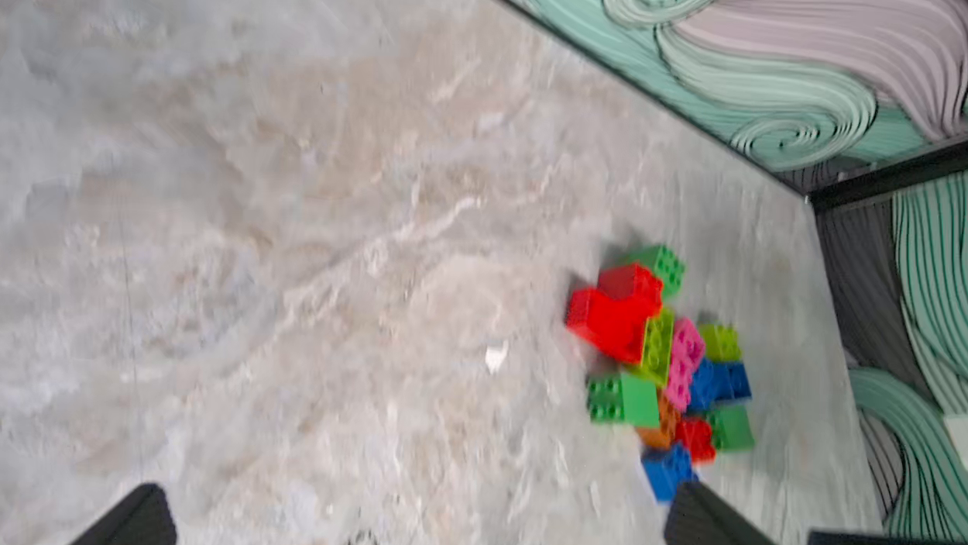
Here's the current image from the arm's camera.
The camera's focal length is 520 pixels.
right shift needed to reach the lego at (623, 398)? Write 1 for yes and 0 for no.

1

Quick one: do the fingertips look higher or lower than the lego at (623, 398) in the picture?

lower

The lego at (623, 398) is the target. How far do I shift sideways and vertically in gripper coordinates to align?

right by 14.9cm; down by 20.5cm

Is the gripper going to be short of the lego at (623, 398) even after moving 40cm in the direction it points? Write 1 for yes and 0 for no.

0

